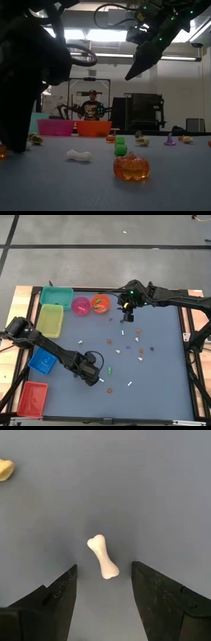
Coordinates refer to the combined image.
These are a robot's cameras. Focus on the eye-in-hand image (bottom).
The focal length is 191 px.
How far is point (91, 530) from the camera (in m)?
0.100
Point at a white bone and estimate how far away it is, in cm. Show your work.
Position in the image: (102, 556)
Edges: (93, 536), (112, 576)
Size in pixels = √((112 - 93)² + (576 - 536)²) = 44 px
Physical size ≈ 2.4 cm
Distance from the camera = focal length · physical size / size in pixels = 191 · 2.4 / 44 = 10.4 cm
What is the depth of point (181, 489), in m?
0.099
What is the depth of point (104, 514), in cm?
9.9
